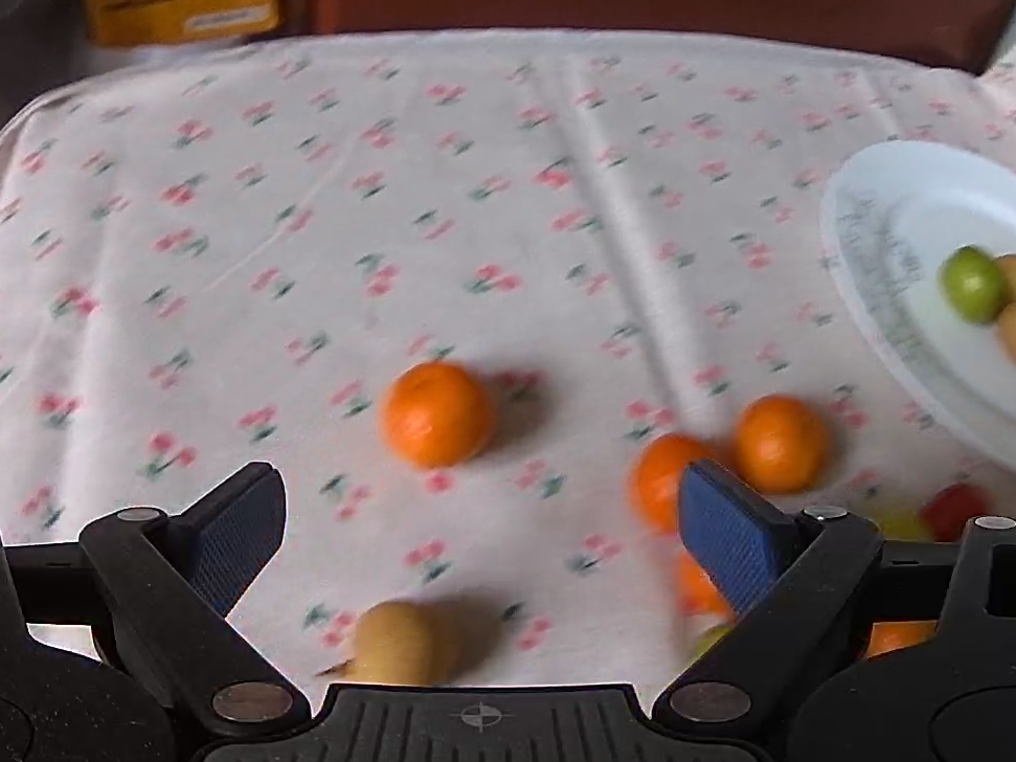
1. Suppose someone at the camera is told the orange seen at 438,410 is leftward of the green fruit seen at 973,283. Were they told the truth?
Yes.
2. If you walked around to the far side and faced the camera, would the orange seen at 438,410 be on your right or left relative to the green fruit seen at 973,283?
Right.
